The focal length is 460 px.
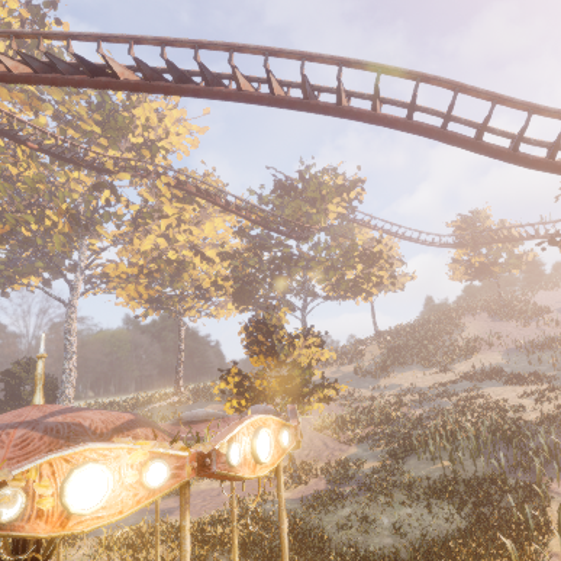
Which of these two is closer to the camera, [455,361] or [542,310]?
[455,361]

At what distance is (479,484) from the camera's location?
1654 cm

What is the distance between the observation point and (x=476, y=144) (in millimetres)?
10680

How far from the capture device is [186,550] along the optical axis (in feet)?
16.3

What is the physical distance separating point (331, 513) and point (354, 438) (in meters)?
9.18

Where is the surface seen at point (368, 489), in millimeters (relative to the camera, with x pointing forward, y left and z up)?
(18331, -3487, -7814)

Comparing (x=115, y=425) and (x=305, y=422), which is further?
(x=305, y=422)

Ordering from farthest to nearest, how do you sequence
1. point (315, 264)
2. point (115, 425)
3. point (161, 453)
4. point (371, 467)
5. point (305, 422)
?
1. point (315, 264)
2. point (305, 422)
3. point (371, 467)
4. point (115, 425)
5. point (161, 453)

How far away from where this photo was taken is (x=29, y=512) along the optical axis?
417cm

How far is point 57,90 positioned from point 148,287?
17713 mm

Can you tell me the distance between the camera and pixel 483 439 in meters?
20.7

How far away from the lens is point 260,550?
15.1 metres

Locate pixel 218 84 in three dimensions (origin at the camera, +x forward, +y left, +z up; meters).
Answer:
(12.65, 1.69, 5.49)

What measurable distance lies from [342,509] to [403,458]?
212 inches

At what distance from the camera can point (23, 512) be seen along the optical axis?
13.6 feet

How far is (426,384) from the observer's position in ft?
117

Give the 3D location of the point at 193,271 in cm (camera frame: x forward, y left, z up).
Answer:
(4793, 840, 116)

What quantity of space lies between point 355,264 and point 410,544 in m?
25.9

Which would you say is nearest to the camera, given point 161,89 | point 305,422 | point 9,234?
point 161,89

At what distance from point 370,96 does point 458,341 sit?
38328mm

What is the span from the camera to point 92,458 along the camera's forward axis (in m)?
4.46

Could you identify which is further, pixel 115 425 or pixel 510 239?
pixel 510 239

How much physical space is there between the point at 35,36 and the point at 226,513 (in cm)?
1615
